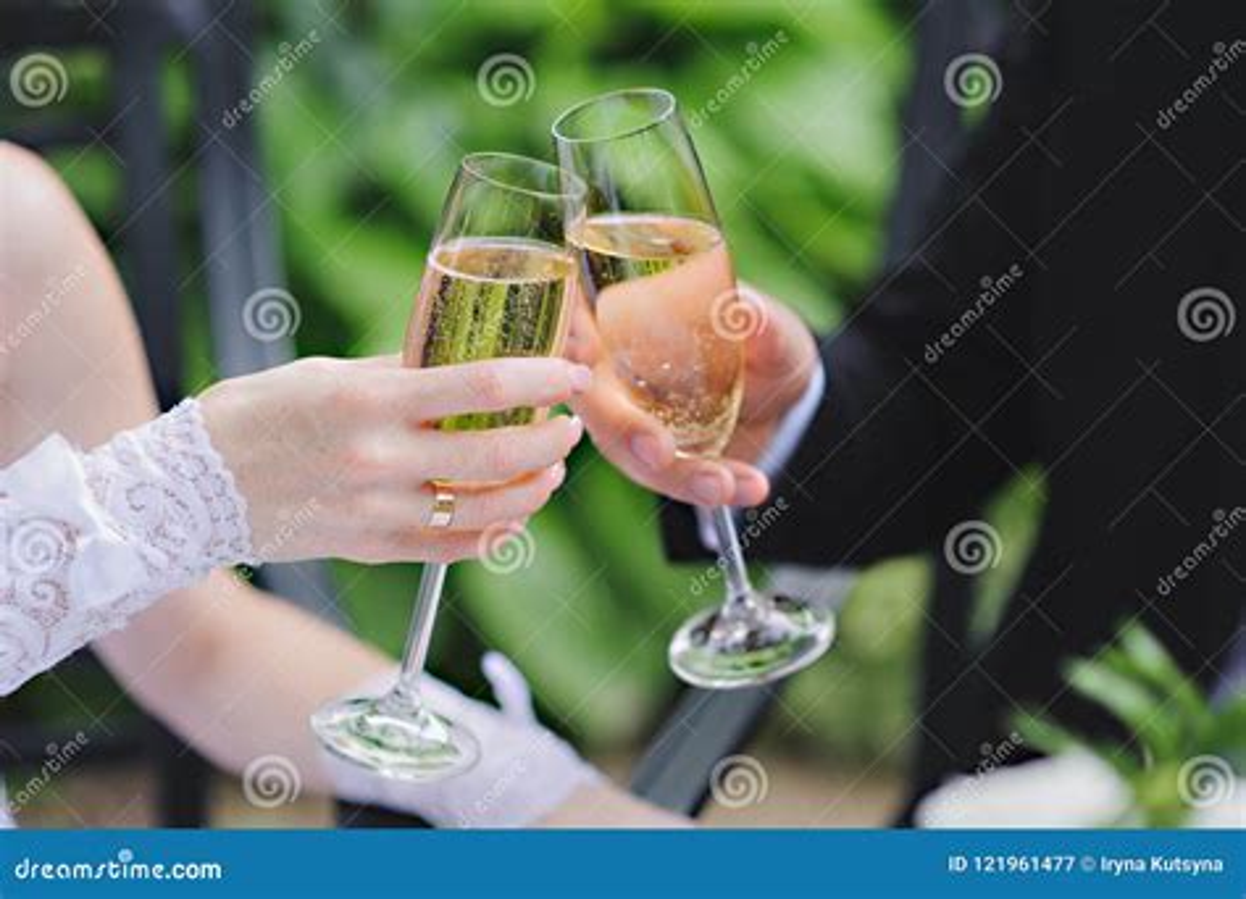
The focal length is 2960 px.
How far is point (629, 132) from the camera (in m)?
1.104
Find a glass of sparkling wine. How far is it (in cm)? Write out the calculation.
Position in the image: (450, 327)
Endpoints: (387, 774), (524, 159)
Size in the image = √((524 − 387)² + (774 − 159)²) = 630 px
True size ≈ 22.5 cm
Depth = focal length × true size / size in the image = 2960 × 22.5 / 630 = 105.7 cm
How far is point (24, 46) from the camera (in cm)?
129.2
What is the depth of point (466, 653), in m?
1.321
